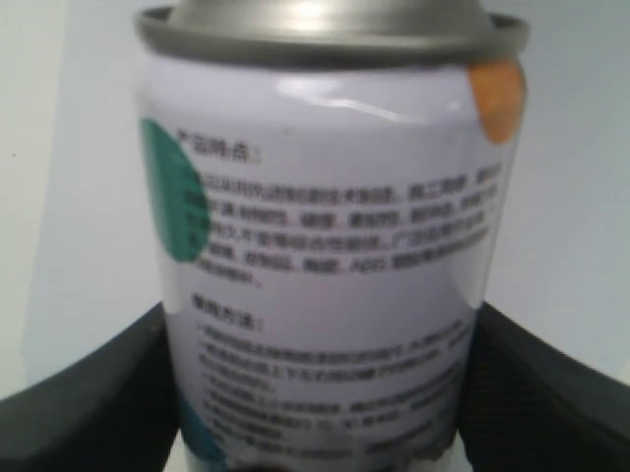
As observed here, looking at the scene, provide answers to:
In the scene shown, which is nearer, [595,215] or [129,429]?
[129,429]

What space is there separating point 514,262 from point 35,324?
19.6cm

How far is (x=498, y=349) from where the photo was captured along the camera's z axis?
86 mm

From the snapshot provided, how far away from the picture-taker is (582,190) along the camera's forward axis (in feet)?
0.506

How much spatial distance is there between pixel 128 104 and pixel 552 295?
164 millimetres

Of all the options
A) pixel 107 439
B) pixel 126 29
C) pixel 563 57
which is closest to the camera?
pixel 107 439

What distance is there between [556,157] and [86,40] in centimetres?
16.9

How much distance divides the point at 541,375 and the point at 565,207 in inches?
3.74

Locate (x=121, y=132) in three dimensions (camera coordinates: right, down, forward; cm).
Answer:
(-7.2, -3.1, 18.4)

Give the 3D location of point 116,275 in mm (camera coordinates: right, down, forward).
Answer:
(-80, 25, 198)

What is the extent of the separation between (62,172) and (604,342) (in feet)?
0.679

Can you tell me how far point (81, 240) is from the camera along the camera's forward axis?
0.649 ft

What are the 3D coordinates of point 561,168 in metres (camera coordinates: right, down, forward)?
(0.078, -0.014, 0.154)

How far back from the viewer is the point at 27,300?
210mm

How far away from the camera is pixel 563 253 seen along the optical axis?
15.9cm

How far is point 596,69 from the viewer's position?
14.7cm

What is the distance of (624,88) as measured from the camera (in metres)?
0.146

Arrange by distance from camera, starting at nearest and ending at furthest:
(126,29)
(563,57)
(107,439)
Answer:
1. (107,439)
2. (563,57)
3. (126,29)

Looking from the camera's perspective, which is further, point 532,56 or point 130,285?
point 130,285

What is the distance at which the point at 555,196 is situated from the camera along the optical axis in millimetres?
156

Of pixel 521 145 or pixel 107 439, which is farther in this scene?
pixel 521 145

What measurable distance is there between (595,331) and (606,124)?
6.8 cm

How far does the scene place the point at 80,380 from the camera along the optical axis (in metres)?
0.077
